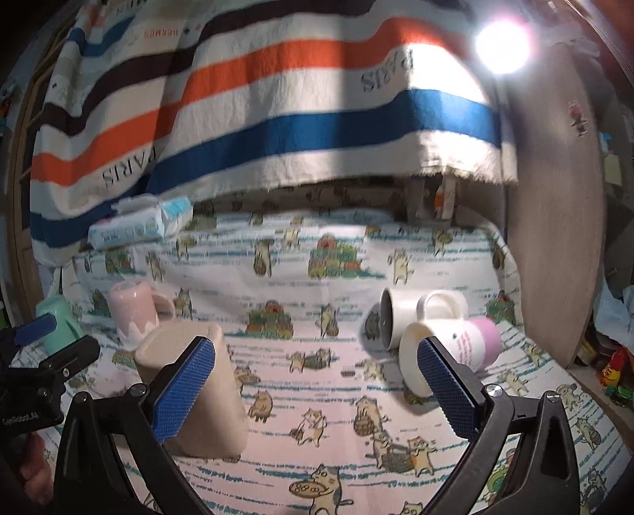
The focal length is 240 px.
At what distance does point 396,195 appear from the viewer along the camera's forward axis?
0.472 metres

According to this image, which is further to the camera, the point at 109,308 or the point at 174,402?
the point at 109,308

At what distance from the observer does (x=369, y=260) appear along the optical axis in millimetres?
342

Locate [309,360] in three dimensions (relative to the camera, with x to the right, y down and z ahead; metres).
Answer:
(-0.009, 0.117, 0.291)

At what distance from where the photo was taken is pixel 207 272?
0.346 meters

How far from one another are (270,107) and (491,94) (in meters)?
0.345

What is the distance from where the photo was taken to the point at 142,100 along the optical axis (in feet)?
0.939

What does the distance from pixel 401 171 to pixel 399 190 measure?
0.178 metres

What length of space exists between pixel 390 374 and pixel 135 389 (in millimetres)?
262

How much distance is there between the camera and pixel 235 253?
0.340 meters

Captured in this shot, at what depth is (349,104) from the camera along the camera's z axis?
31.7 cm

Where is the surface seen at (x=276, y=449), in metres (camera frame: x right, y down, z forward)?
(-0.034, 0.153, 0.161)

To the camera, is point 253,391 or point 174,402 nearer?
point 174,402

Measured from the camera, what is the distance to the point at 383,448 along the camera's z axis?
15.4cm

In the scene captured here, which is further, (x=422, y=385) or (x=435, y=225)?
(x=435, y=225)

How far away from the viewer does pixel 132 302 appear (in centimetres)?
28.1

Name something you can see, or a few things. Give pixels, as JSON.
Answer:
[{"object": "brown panel", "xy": [554, 237]}, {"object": "bright lamp", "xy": [503, 44]}]

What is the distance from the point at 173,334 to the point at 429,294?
23.9 centimetres
